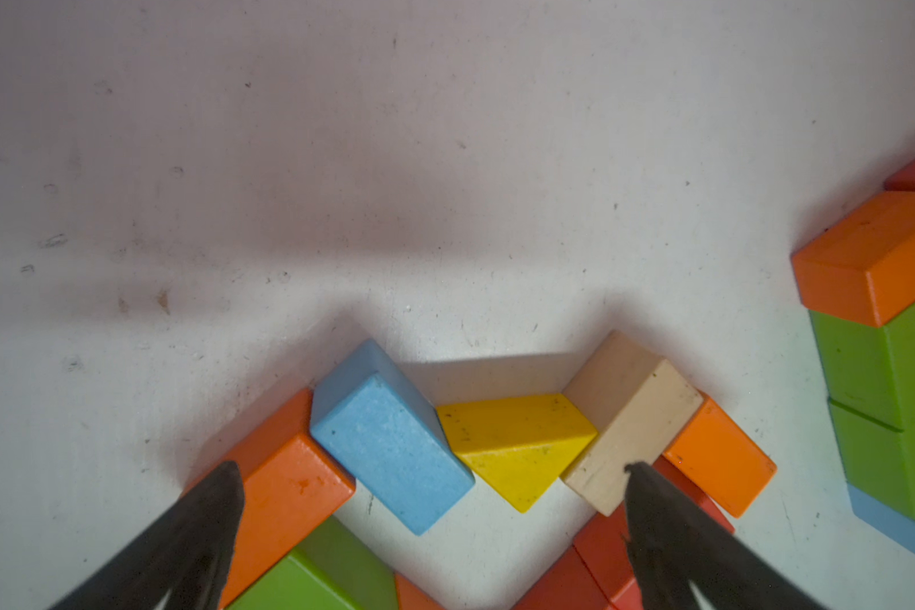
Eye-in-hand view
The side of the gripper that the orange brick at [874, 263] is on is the right.
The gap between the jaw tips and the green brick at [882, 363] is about 227 millimetres.
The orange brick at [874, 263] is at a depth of 162 millimetres.
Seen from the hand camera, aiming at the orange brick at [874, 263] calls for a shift up.
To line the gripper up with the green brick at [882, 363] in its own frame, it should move 211 millimetres right and 31 millimetres down.
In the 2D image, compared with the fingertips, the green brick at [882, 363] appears higher.
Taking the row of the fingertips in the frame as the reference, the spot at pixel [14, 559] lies below it.
